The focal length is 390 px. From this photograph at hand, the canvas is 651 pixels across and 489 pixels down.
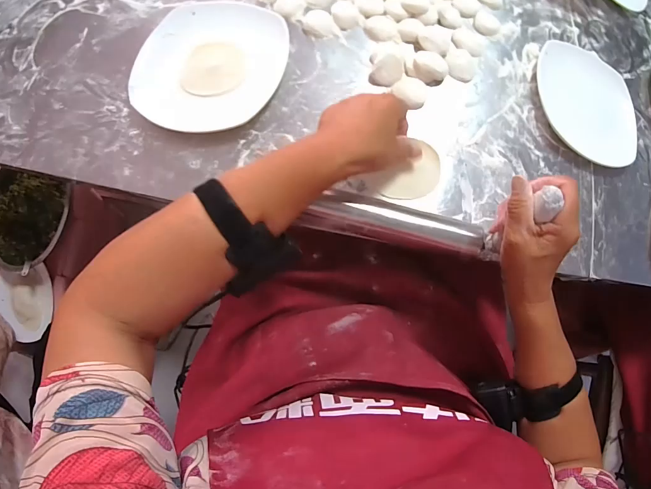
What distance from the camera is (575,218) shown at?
273mm

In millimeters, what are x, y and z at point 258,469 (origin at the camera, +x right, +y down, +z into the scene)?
(-43, 141, 210)

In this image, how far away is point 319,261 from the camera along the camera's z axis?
0.44 m

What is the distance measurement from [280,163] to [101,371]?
182mm

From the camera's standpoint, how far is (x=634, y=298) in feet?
1.95

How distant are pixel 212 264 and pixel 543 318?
283 mm

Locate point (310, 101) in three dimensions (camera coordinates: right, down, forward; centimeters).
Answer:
(-1.7, -15.4, 39.9)

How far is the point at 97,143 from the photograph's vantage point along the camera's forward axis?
0.38 m

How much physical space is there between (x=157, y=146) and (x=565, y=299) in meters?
0.82

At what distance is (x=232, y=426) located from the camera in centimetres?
26.0

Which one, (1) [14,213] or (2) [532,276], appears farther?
(1) [14,213]

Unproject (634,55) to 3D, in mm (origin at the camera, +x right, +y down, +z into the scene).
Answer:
(534, -316, 445)

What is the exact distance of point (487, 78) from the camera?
1.343 feet

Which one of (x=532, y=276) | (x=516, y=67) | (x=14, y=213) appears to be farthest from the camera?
(x=14, y=213)

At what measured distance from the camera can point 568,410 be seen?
11.81 inches

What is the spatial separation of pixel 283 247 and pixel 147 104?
0.24 m

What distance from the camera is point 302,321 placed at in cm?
38.5

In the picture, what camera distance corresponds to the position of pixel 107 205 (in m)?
0.83

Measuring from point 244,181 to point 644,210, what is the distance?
523 millimetres

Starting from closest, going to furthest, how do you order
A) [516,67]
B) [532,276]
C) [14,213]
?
[532,276] → [516,67] → [14,213]

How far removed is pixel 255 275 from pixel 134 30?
37.0 cm

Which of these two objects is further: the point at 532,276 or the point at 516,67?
the point at 516,67
